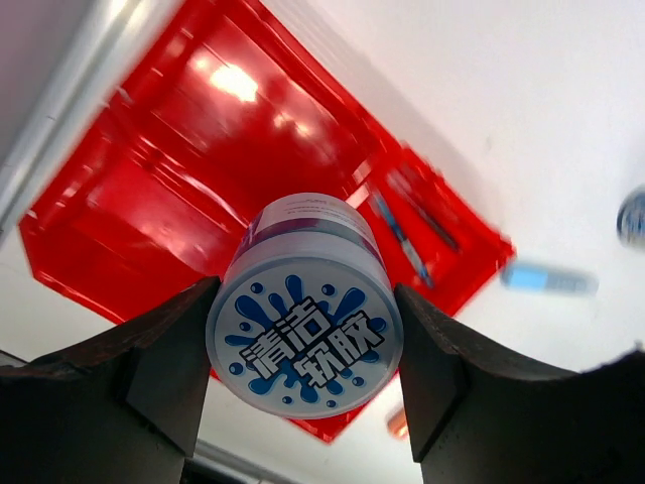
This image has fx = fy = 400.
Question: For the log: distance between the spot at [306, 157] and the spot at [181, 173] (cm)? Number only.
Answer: 11.6

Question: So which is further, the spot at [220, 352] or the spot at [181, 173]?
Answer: spot at [181, 173]

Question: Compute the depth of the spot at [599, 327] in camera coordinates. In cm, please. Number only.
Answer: 46.8

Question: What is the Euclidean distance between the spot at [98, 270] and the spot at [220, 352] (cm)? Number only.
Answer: 25.0

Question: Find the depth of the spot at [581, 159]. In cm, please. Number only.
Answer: 39.6

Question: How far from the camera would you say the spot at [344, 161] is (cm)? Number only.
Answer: 35.7

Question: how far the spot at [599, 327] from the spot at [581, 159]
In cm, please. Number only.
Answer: 21.0

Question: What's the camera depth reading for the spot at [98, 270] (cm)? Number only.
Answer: 32.3

